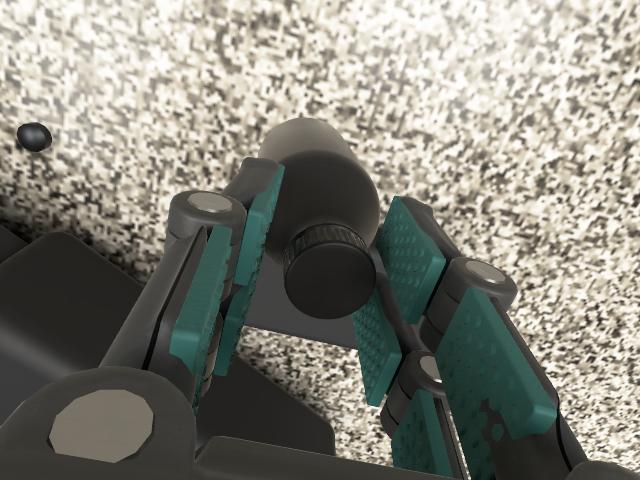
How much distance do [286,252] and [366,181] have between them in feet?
0.16

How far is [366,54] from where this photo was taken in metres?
0.30

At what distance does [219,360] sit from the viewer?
4.27 inches

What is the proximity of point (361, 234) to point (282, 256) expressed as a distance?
0.100ft

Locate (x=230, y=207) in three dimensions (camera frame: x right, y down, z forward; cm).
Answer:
(-1.9, -0.7, 8.5)

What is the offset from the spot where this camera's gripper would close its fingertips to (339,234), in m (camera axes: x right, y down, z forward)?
(0.006, -0.011, -0.010)

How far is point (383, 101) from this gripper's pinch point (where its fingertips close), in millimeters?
222

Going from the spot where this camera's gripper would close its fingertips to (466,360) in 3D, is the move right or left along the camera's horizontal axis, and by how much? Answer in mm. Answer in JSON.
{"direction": "right", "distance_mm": 28}

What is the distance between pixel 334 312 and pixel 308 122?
0.12m

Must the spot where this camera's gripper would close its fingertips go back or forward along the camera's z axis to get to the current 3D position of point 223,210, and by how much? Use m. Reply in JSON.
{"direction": "back", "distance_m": 0.046}

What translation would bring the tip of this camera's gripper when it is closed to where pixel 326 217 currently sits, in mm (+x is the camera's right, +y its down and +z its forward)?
(2, -17, 8)

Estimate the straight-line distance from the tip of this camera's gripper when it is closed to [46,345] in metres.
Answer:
0.22

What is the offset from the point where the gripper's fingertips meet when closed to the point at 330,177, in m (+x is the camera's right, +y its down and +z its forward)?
(0.004, -0.032, 0.018)

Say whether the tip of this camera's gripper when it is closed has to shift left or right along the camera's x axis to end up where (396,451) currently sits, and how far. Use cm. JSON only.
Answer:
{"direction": "right", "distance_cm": 1.9}

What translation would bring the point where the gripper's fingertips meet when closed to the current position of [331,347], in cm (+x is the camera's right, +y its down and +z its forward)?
(1.1, 10.0, 28.3)

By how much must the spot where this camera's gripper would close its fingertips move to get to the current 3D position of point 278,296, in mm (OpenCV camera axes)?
(-33, 35, 192)

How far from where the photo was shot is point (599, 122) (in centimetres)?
32.0

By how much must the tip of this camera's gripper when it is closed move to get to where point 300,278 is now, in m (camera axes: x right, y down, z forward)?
(-0.006, 0.002, -0.010)

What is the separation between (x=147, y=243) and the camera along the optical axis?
36.0 cm

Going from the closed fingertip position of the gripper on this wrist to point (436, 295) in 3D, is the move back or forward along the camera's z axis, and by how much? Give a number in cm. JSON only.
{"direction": "back", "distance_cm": 3.1}
